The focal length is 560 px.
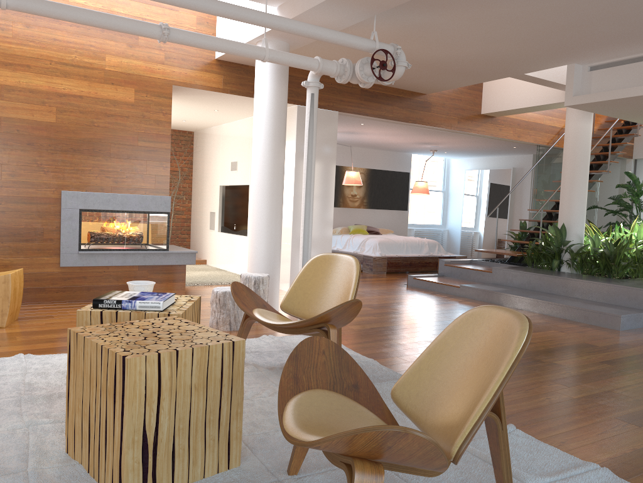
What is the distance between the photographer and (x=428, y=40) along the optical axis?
537cm

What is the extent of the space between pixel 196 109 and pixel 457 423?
6393 millimetres

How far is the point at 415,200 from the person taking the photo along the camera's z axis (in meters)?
12.9

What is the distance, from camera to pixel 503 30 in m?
4.98

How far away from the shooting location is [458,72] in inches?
256

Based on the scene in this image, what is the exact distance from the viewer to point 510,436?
2630mm

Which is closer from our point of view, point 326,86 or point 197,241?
point 326,86

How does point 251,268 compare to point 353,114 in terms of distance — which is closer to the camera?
point 251,268

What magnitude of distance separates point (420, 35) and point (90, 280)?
4009 millimetres

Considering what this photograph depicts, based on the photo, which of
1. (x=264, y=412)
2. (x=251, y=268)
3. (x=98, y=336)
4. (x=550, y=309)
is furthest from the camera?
(x=550, y=309)

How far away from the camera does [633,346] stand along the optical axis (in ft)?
15.6

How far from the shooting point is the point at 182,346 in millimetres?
2054

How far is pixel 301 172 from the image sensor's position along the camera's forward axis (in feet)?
22.4

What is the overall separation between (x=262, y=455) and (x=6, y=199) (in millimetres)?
4081

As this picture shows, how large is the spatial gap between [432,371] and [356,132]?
25.3 ft

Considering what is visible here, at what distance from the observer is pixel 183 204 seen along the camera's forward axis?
9.73 m

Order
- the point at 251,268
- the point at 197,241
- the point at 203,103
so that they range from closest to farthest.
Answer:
the point at 251,268, the point at 203,103, the point at 197,241

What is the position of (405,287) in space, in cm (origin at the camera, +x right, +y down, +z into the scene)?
(117, 64, 780)

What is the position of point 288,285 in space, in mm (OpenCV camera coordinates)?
(-406, 538, 6865)

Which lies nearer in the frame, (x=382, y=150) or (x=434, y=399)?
(x=434, y=399)

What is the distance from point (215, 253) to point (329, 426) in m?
7.27

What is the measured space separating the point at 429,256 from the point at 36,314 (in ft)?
21.8

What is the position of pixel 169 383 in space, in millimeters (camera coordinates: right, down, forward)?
(-541, 508, 1987)
